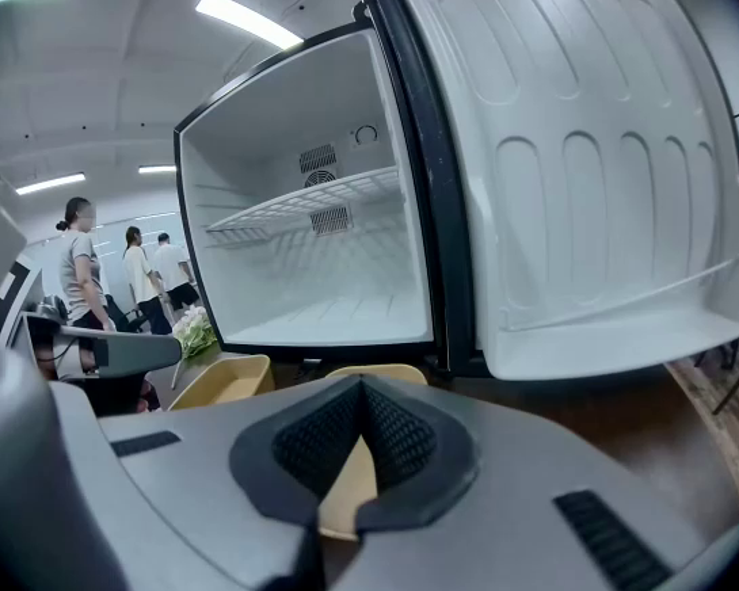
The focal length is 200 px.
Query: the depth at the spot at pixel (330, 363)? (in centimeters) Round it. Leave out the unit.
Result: 31
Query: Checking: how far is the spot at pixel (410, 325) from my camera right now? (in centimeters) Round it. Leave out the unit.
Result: 28
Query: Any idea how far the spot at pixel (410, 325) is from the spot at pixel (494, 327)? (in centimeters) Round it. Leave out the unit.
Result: 16
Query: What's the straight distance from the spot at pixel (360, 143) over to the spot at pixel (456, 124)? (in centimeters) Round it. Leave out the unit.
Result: 32
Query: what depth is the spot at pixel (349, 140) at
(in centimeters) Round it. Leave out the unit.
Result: 37
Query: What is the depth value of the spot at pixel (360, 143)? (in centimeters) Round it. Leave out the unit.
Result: 37
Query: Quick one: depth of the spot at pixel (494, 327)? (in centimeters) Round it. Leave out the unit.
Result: 13
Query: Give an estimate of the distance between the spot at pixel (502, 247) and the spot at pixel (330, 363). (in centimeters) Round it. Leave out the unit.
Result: 27
